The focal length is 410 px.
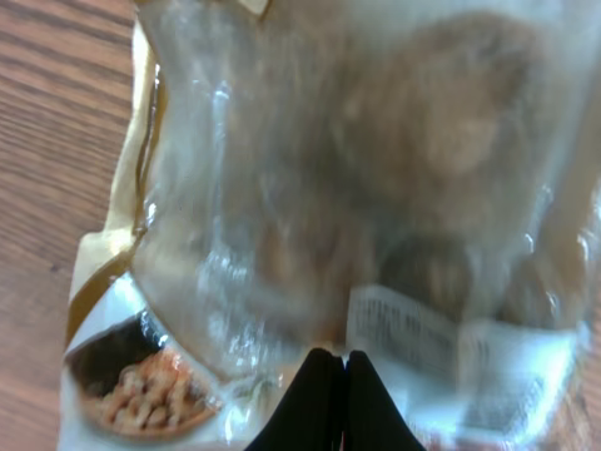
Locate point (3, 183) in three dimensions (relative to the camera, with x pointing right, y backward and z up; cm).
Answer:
(-10.2, -14.9, 1.4)

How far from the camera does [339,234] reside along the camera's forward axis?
0.12 meters

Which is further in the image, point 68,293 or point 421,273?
point 68,293

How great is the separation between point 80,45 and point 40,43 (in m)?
0.01

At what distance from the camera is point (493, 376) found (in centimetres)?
11.5

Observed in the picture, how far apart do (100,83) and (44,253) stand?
7.0 centimetres

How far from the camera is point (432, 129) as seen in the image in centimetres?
10.1

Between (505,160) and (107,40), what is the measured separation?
113 millimetres

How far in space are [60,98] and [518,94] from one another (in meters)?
0.13

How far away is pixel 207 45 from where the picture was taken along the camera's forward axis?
0.11 m

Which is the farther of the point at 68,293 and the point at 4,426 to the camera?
the point at 4,426

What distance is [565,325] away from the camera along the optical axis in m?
0.11

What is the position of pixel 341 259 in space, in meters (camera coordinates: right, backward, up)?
(0.012, -0.119, -0.010)

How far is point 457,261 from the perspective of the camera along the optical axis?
0.360 ft

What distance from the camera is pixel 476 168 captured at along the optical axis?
10.0 centimetres

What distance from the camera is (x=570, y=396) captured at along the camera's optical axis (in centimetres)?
11.4

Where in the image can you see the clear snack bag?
(372, 188)

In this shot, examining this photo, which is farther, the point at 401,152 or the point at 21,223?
the point at 21,223
